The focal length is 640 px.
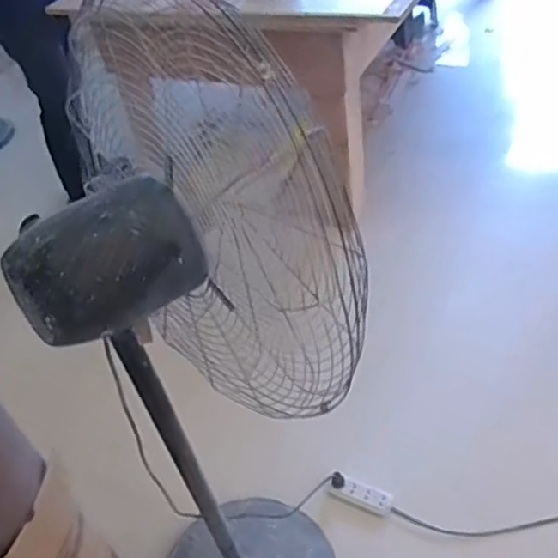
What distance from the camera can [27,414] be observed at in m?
1.898

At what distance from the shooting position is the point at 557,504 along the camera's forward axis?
1443 millimetres

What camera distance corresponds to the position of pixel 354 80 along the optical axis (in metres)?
1.927

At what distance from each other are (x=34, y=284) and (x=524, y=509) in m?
1.258

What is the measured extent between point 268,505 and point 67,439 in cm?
70.9

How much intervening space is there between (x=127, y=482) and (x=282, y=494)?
391 mm

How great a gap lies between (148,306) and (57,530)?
55.0 cm

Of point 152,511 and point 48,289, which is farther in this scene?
point 152,511

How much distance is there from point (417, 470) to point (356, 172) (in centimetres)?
97.7

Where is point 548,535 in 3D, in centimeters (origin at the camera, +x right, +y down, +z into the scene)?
(59.3, 56.2, 140.3)

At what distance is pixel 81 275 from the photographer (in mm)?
637

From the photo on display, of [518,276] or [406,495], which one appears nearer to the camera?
[406,495]

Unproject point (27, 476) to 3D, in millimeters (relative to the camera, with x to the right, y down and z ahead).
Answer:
(-376, 294, 954)

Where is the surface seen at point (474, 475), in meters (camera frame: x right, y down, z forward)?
(0.474, 0.476, 1.554)

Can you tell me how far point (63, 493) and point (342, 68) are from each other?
1.370 meters

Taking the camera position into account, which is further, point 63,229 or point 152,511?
point 152,511

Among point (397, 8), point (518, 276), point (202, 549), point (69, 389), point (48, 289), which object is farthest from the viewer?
point (518, 276)

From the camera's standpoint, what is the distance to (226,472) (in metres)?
1.534

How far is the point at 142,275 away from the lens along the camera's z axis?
683mm

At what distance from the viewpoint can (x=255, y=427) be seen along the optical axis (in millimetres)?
1559

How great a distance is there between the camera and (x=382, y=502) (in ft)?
4.989

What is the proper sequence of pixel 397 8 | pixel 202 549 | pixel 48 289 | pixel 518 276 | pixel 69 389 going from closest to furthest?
pixel 48 289, pixel 202 549, pixel 397 8, pixel 69 389, pixel 518 276

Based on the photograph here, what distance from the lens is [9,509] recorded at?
3.036 ft
